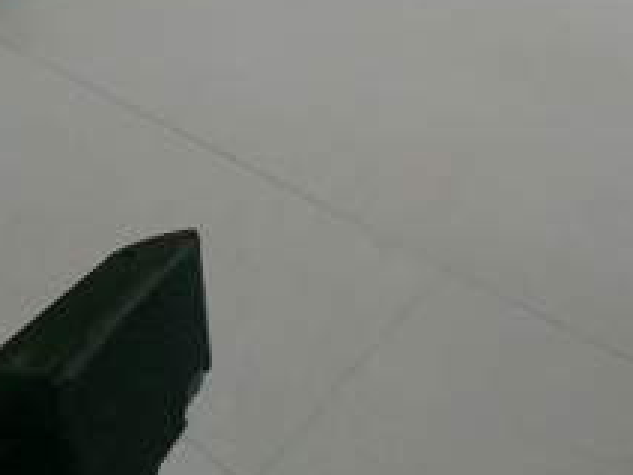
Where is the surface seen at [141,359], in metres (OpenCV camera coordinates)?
(-0.020, 0.014, 0.080)

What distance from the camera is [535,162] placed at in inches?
9.58

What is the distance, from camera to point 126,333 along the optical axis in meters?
0.077

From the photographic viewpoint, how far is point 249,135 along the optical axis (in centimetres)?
28.7

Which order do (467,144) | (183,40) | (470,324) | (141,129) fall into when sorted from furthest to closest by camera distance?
(183,40) > (141,129) > (467,144) > (470,324)

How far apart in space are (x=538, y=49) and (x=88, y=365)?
277 mm

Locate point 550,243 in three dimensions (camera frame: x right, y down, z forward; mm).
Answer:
(81, 2, 215)

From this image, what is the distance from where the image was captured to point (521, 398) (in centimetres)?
18.1

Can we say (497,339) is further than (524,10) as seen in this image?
No

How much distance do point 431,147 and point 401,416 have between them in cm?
11.7

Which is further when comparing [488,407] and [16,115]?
[16,115]

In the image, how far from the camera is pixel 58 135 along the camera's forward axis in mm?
310

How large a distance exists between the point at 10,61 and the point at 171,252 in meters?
0.320

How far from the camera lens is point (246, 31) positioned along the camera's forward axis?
348 mm

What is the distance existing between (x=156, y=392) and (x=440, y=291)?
0.464 feet

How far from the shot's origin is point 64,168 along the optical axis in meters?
0.293

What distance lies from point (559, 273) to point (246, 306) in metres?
0.105

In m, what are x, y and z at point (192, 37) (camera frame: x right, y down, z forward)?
(-0.063, -0.105, 0.351)

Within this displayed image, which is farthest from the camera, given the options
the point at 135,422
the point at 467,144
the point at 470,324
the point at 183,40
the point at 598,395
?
the point at 183,40

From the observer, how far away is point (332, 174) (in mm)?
261

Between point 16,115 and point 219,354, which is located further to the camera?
point 16,115

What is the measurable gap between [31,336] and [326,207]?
7.05 inches

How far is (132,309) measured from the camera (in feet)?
0.259
